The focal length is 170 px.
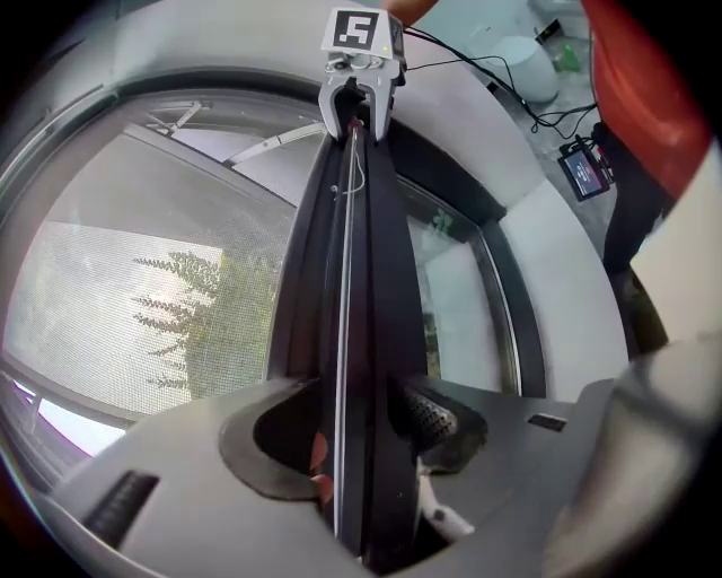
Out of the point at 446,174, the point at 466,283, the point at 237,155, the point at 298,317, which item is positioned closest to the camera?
the point at 298,317

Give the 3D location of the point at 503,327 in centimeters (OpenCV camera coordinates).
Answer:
(52.2, 14.1, 50.0)

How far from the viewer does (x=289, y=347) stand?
0.099 meters

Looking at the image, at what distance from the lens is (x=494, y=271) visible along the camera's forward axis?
57.4 centimetres

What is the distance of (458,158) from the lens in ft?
1.354

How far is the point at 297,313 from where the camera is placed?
0.106 meters

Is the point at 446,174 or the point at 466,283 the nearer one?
the point at 446,174

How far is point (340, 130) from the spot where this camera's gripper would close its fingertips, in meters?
0.275

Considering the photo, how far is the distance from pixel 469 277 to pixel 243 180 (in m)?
0.908

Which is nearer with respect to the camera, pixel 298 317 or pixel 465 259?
pixel 298 317

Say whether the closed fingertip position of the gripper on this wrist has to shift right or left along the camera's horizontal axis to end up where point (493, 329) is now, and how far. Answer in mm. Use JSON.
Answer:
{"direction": "right", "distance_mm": 491}

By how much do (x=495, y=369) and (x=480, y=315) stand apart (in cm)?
21.3

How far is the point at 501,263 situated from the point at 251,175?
94.1 centimetres

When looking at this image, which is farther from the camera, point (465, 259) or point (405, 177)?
point (465, 259)

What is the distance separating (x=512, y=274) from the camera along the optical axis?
1.689 ft

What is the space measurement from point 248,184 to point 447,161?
61.7 centimetres

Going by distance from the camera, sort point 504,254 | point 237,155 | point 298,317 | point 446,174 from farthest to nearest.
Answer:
1. point 504,254
2. point 446,174
3. point 237,155
4. point 298,317

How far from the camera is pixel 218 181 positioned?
0.366 meters

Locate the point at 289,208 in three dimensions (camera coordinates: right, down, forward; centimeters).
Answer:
(-23.5, -27.3, 52.5)

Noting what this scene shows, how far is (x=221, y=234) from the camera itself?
1.175 ft

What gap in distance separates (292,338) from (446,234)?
79.3cm

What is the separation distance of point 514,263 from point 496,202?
0.852 ft

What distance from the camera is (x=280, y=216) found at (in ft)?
1.626

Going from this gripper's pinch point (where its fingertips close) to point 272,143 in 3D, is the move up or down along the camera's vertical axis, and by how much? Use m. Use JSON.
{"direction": "up", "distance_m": 0.439}

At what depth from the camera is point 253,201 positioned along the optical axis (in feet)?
1.440

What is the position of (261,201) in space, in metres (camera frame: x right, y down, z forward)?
(-0.304, -0.272, 0.457)

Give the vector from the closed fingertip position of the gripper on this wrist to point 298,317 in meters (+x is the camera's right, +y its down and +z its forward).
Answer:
(-0.047, -0.035, -0.004)
